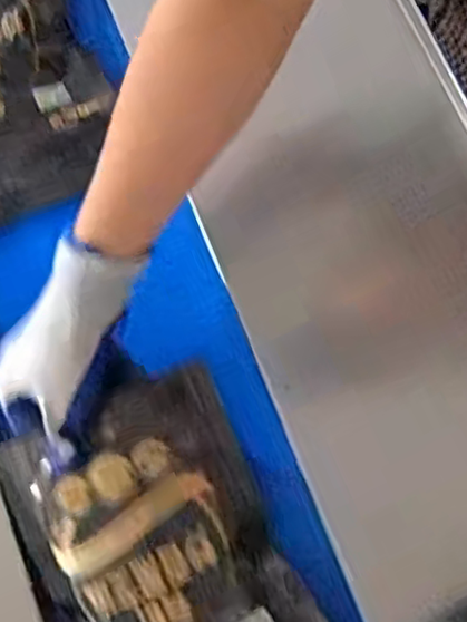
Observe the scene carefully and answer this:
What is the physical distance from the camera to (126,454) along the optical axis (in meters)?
0.497

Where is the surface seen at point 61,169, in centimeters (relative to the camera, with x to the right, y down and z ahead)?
(-13.2, -11.0, 55.3)

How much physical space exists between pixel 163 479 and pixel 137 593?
0.238 ft

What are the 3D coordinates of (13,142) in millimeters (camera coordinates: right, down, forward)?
(-171, -133, 559)

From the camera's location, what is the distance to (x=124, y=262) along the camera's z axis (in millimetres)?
435

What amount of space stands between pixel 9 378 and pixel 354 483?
0.529 m

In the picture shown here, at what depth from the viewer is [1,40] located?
54.9 cm

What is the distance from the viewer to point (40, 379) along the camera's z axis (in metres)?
0.452

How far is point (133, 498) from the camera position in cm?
49.7

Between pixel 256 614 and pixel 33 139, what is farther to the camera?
pixel 33 139

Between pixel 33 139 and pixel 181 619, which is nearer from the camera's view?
pixel 181 619

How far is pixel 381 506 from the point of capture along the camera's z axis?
874 millimetres

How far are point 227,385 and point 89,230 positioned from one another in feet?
0.542

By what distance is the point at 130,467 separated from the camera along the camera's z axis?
19.54 inches

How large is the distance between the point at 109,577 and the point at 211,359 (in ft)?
0.505

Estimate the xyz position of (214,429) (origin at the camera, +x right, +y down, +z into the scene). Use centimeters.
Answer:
(-1.2, 7.9, 51.3)

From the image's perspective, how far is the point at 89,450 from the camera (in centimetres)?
49.1

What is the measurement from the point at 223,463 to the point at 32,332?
0.158 m

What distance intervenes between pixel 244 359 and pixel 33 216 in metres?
0.200

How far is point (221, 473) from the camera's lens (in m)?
0.507
